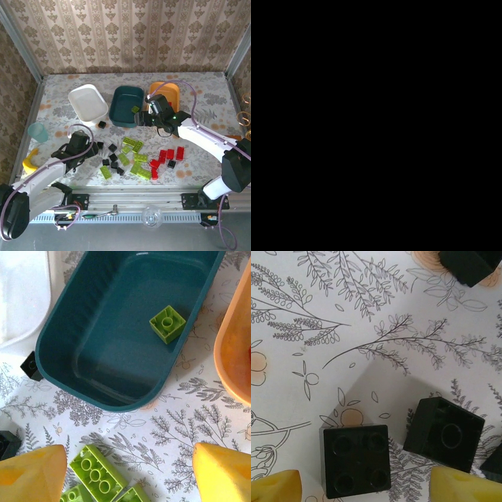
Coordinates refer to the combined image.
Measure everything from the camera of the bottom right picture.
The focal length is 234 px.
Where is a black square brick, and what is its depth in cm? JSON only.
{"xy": [355, 460], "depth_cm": 10.7}
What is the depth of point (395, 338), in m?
0.141
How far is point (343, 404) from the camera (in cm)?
12.9
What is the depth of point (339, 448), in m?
0.105
